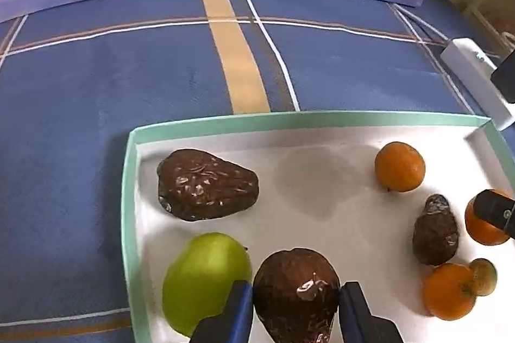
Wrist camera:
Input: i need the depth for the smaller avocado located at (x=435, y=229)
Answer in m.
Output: Depth: 0.183 m.
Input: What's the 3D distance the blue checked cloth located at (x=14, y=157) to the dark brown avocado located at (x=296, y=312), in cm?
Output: That's roughly 20.0 cm.
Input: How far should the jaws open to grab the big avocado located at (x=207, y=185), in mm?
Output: 34 mm wide.
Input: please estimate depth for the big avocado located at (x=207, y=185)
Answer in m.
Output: It's about 0.162 m away.
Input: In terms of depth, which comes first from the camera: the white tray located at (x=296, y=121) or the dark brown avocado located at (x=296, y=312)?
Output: Looks like the dark brown avocado.
